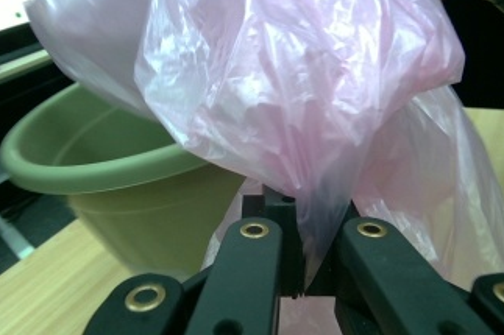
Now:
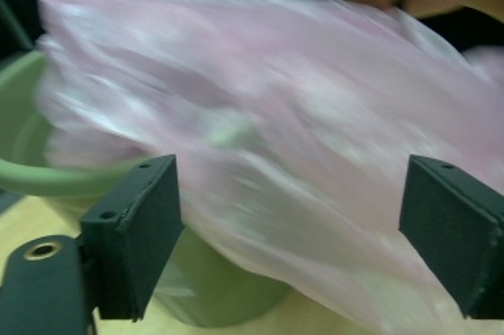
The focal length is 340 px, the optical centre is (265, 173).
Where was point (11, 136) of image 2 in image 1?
[57, 146]
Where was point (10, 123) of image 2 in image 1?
[57, 136]
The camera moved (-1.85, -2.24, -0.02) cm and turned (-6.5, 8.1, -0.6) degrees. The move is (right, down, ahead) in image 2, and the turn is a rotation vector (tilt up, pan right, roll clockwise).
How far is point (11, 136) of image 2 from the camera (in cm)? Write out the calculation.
Match in image 1: (57, 146)
Lens distortion: small
Without the rotation = (57, 146) rotated by (6.5, -8.1, 0.6) degrees = (-20, 99)
Disparity in y = 99 - 136 = -37 px
Pixels from centre = 99 - 173 = -74 px
Depth = (focal length × move down - pixels from centre × move ahead) / disparity = (340 × (-2.24) - (-74) × (-0.02)) / (-37) = (-761.6 - 1.48) / (-37) = -763.08 / (-37) = 20.6 cm
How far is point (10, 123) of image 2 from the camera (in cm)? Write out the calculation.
Match in image 1: (57, 136)
Lens distortion: small
Without the rotation = (57, 136) rotated by (6.5, -8.1, 0.6) degrees = (-21, 87)
Disparity in y = 87 - 123 = -36 px
Pixels from centre = 87 - 173 = -86 px
Depth = (focal length × move down - pixels from centre × move ahead) / disparity = (340 × (-2.24) - (-86) × (-0.02)) / (-36) = (-761.6 - 1.72) / (-36) = -763.32 / (-36) = 21.2 cm
